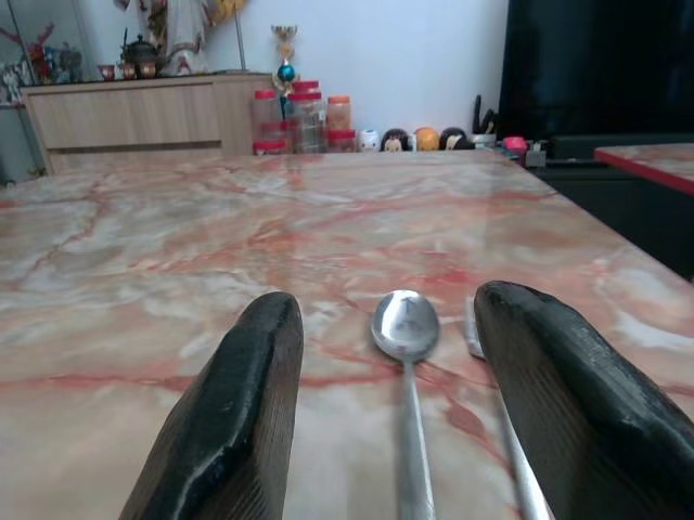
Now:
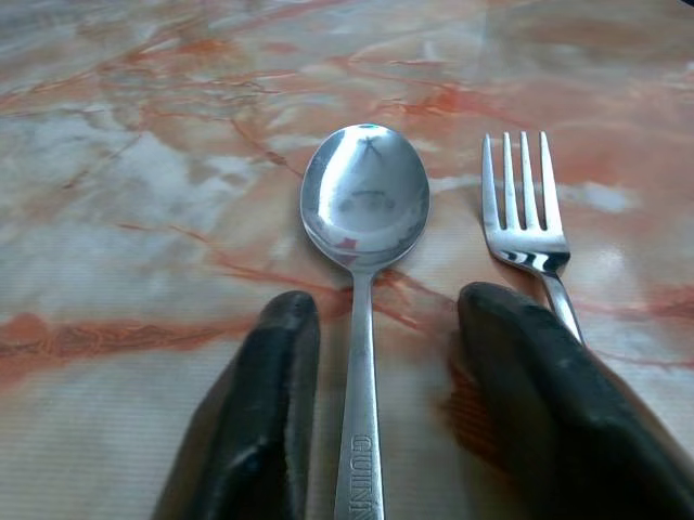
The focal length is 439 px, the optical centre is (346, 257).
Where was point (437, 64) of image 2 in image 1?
[443, 254]
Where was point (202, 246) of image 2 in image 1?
[317, 344]
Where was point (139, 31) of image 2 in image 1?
[250, 225]
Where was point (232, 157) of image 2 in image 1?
[326, 302]
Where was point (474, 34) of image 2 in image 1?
[467, 236]
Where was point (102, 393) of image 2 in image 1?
hidden
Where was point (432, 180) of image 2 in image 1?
[440, 318]
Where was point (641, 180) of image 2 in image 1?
hidden
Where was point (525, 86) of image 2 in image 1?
[496, 269]
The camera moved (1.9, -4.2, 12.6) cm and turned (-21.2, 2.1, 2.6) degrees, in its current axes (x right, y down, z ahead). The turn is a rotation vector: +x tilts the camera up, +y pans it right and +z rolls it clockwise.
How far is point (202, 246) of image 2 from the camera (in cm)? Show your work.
In image 1: (317, 344)
Lens distortion: small
Corrected for the turn = (317, 344) rotated by (21.2, -2.1, -2.6) degrees = (301, 181)
Parallax in x = 301 - 202 = 99 px
Pixels from centre = 301 - 346 = -45 px
Depth = (focal length × move right - pixels from centre × move ahead) / parallax = (439 × 1.9 - (-45) × 12.6) / 99 = (834.1 - (-567)) / 99 = 1401.1 / 99 = 14.2 cm
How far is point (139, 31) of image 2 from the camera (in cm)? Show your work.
In image 1: (250, 225)
Lens distortion: small
Corrected for the turn = (250, 225) rotated by (21.2, -2.1, -2.6) degrees = (217, 53)
Parallax in x = 217 - 139 = 78 px
Pixels from centre = 217 - 346 = -129 px
Depth = (focal length × move right - pixels from centre × move ahead) / parallax = (439 × 1.9 - (-129) × 12.6) / 78 = (834.1 - (-1625.4)) / 78 = 2459.5 / 78 = 31.5 cm
